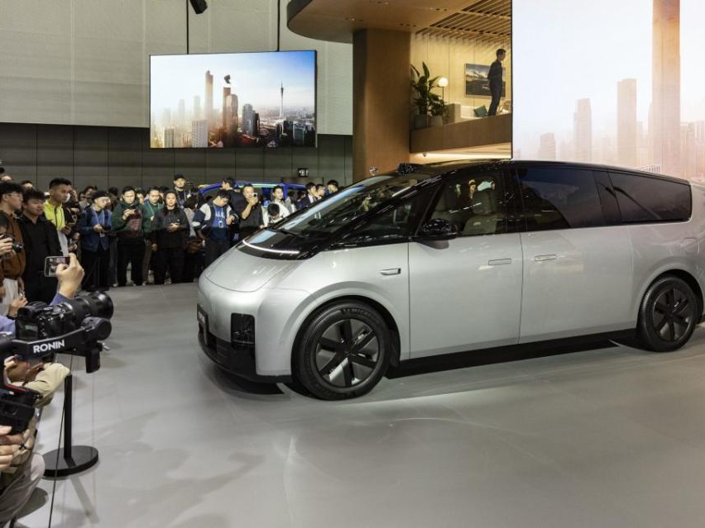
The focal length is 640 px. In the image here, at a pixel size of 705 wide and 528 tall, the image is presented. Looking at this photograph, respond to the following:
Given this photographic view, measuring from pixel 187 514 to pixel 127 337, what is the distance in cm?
328

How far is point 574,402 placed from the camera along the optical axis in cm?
380

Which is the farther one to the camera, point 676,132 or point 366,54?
point 366,54

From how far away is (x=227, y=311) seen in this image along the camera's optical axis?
3789mm

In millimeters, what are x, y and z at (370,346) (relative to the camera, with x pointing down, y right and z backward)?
(501, 108, -3864)

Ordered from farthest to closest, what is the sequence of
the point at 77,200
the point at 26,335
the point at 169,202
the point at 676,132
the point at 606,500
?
the point at 77,200
the point at 169,202
the point at 676,132
the point at 606,500
the point at 26,335

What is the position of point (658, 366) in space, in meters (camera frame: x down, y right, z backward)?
(0.73, 2.16, -4.48)

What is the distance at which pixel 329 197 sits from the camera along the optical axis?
4734 millimetres

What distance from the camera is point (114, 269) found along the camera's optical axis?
9.98m

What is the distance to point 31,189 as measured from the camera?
5609 millimetres

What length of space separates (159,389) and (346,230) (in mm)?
1615

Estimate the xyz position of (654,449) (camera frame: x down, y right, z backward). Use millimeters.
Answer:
(923, 1502, -3154)

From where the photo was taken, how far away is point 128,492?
278cm

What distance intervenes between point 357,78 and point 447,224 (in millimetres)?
9289

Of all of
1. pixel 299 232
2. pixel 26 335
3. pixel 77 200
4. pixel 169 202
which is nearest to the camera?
pixel 26 335

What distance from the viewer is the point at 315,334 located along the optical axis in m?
3.73

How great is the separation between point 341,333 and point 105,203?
557 cm

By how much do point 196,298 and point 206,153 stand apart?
11524 mm

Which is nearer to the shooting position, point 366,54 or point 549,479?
point 549,479

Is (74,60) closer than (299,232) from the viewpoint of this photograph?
No

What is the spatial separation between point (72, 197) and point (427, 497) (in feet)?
31.5

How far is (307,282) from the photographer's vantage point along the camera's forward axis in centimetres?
371

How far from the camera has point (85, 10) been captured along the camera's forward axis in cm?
1597
